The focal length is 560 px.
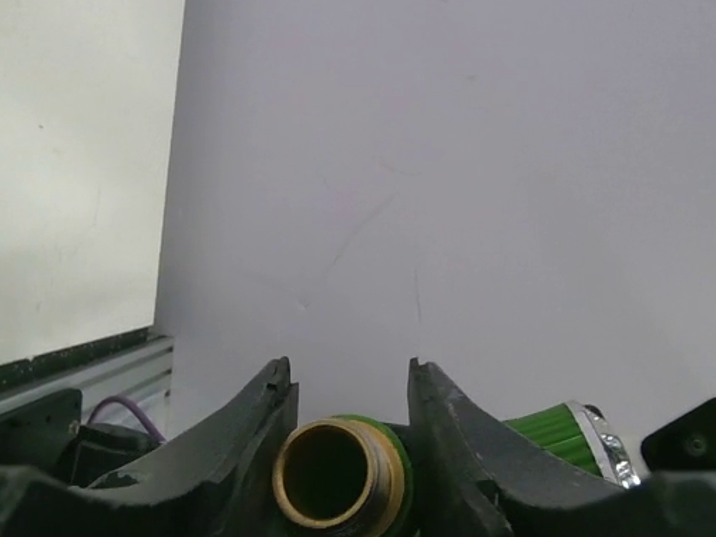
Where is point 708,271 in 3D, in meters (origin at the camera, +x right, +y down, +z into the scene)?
(0.397, 0.003, 0.627)

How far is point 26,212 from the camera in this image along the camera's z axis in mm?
422

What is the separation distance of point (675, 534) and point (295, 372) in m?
0.68

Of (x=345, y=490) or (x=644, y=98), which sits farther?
(x=644, y=98)

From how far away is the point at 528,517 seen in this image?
47mm

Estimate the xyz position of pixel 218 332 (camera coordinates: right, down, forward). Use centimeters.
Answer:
(-17.7, 8.2, 70.6)

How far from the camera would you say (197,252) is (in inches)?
27.60

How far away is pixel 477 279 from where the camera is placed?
66.1 centimetres

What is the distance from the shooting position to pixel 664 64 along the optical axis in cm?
61.8

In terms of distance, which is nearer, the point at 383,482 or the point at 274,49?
the point at 383,482

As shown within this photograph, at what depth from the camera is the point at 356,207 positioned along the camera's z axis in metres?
0.67

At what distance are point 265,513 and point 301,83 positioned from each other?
2.077 ft

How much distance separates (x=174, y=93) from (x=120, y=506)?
0.66 metres

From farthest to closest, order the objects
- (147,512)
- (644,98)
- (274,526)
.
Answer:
(644,98)
(274,526)
(147,512)

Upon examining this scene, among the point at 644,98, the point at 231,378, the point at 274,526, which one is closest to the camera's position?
the point at 274,526

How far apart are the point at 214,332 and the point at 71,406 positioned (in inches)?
9.09

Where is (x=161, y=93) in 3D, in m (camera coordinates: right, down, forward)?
(-0.209, -0.185, 0.605)

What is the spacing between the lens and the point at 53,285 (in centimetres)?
46.5

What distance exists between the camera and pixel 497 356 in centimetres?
66.4

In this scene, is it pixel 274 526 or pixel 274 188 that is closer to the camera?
pixel 274 526

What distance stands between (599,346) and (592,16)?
0.37 meters

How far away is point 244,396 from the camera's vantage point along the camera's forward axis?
0.11 metres

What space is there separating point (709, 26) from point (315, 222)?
18.90 inches
